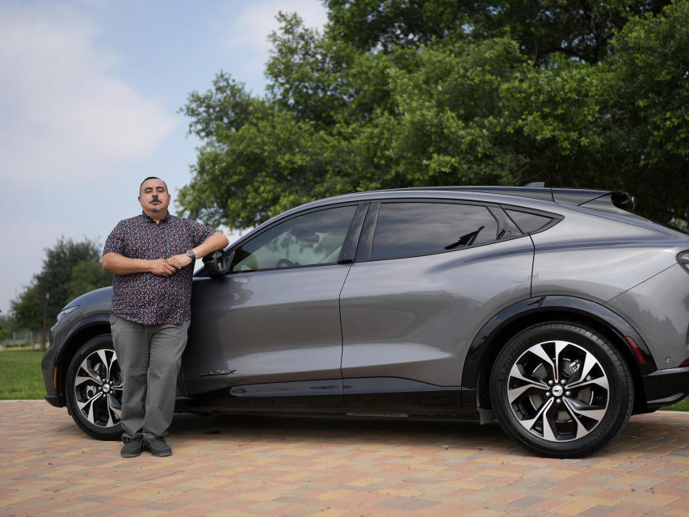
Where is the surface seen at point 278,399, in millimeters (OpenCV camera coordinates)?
(-453, 965, 5216)

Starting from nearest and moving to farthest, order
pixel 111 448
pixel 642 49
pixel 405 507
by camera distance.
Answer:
pixel 405 507 < pixel 111 448 < pixel 642 49

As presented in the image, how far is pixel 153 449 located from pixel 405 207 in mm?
2393

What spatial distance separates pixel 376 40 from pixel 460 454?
66.7 ft

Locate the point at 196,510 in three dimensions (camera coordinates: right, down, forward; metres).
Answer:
(-0.71, 1.20, 3.65)

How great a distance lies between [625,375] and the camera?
175 inches

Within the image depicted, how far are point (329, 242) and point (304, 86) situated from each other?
57.8ft

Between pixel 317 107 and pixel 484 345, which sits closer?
pixel 484 345

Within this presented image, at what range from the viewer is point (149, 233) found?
549 cm

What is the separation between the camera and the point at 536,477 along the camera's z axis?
4.13 meters

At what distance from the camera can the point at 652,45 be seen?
13943 millimetres

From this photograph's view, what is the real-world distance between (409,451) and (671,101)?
1140cm

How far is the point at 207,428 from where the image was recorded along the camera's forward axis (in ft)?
20.8

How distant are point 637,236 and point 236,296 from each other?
276cm

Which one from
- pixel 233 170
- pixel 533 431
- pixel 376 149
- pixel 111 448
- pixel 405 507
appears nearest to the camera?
pixel 405 507

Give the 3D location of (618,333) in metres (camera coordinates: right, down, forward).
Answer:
(1.62, 0.44, 4.46)

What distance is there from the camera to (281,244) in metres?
5.62

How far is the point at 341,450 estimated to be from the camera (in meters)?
5.14

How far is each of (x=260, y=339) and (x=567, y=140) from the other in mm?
11463

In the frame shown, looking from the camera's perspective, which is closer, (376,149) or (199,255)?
(199,255)

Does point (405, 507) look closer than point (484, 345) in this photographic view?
Yes

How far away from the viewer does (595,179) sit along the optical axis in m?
17.4

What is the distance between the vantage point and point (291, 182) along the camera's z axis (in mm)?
20999
